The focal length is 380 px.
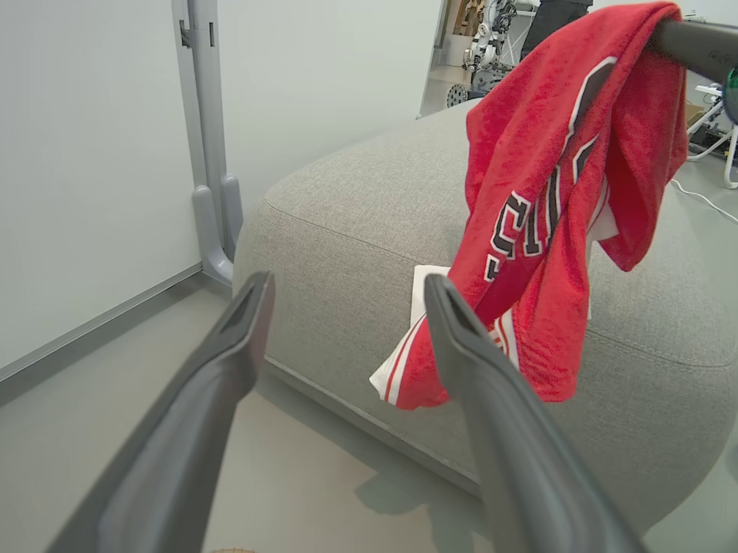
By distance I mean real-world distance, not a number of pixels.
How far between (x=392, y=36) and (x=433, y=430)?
1033mm

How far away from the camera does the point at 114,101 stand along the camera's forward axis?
470 millimetres

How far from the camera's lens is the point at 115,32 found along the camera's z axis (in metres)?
0.437

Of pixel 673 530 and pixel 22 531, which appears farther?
pixel 673 530

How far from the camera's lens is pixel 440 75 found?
3838mm

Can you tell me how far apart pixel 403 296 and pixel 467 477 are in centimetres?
23.0

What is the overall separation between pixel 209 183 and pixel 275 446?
473 mm

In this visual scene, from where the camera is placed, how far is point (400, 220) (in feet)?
1.325

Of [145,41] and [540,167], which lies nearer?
[540,167]

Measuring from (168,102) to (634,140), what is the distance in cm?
59.1

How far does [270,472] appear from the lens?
1.640ft

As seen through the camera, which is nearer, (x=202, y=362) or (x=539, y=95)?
(x=202, y=362)

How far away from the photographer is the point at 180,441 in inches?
2.33

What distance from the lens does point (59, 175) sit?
44.2 cm

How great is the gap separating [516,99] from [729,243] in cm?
176.1

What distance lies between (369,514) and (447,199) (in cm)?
40.7

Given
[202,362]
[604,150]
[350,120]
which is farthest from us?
[350,120]

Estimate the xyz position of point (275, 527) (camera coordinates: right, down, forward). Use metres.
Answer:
(-0.113, 0.307, 0.450)

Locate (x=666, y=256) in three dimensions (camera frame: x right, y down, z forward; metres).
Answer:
(0.302, -0.020, 0.395)

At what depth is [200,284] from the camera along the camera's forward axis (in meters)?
0.782

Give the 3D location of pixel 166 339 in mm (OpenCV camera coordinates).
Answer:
(-365, 115, 649)

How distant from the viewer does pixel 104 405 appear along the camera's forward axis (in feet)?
1.733

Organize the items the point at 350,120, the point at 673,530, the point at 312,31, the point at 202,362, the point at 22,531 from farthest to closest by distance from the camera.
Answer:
the point at 350,120, the point at 312,31, the point at 673,530, the point at 22,531, the point at 202,362
